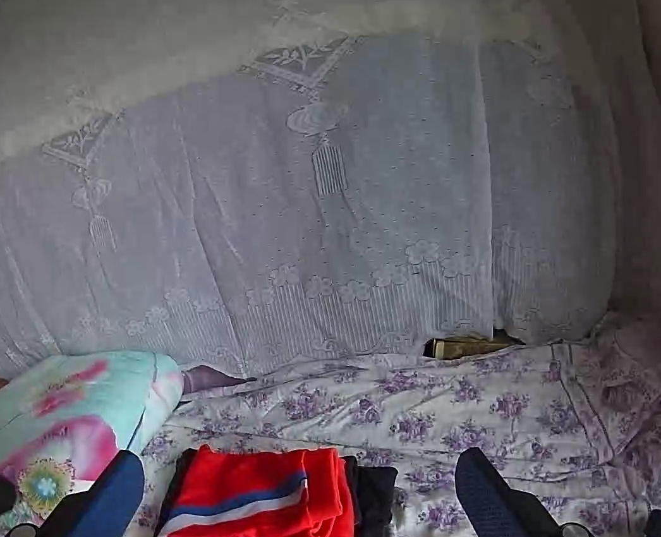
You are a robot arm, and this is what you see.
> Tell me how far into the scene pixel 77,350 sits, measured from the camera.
Looks like 717 millimeters.
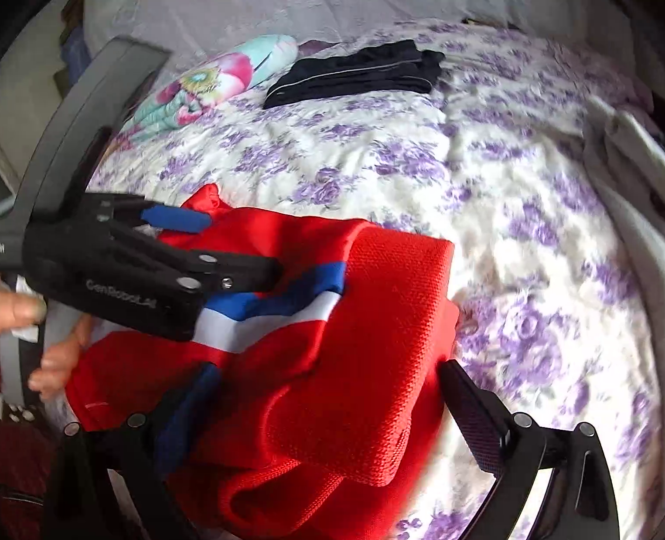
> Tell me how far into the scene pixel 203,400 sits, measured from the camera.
Looks like 84 millimeters.
